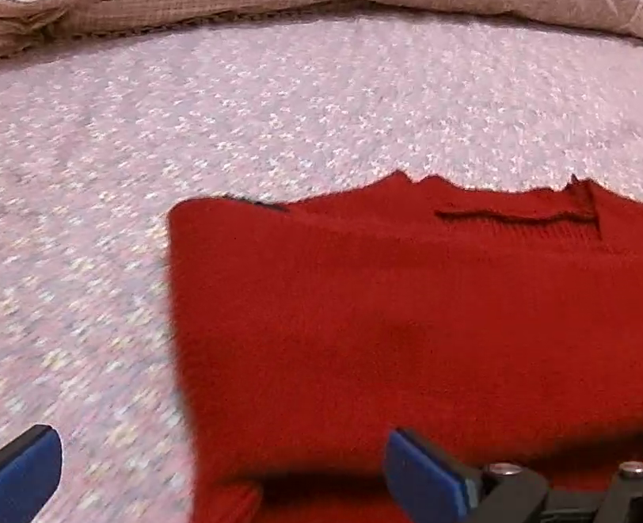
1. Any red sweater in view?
Yes.
